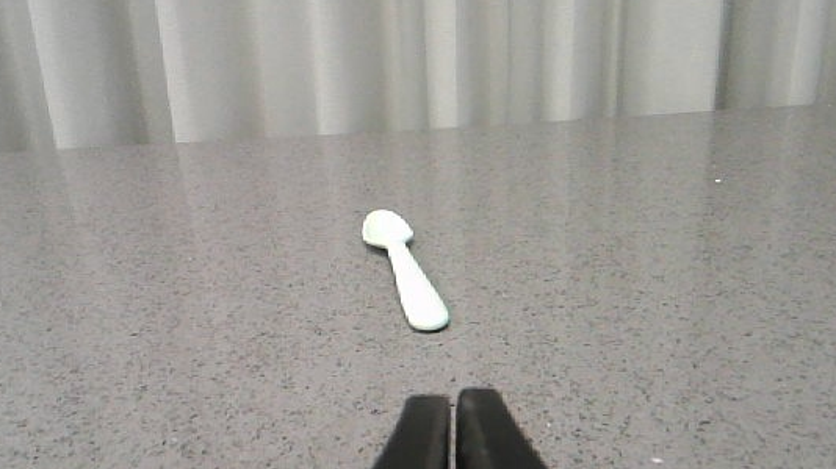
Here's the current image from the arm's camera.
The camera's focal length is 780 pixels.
Given the gripper's current pointing direction, how far ahead of the fingertips is the spoon at <387, 230>?
=> Roughly 371 millimeters.
How far left/right must the TCP travel to sit in line with the spoon at <387, 230>?
=> For the spoon at <387, 230>: 33 millimeters left.
